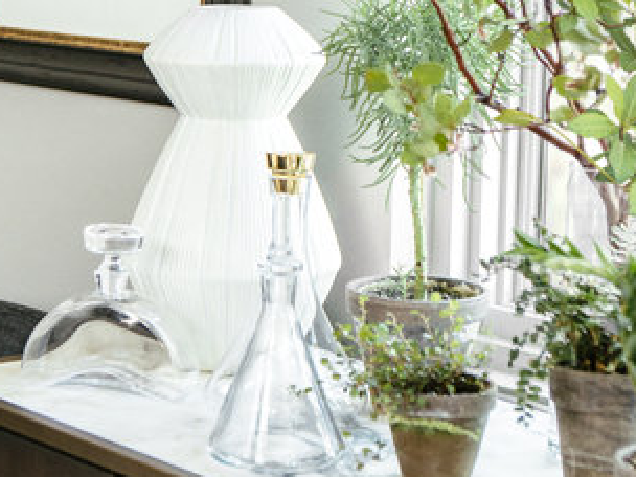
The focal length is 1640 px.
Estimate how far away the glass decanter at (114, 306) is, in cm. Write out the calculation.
Endpoints: (105, 223), (105, 384)
Real size ≈ 18.0 cm
Apparent size = 384 - 223 = 161 px
Depth = focal length · real size / apparent size = 1640 · 18.0 / 161 = 183.4 cm
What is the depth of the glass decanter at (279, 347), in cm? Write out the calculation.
Endpoints: (267, 156), (305, 472)
Real size ≈ 30.3 cm
Apparent size = √((305 - 267)² + (472 - 156)²) = 318 px
Depth = focal length · real size / apparent size = 1640 · 30.3 / 318 = 156.3 cm
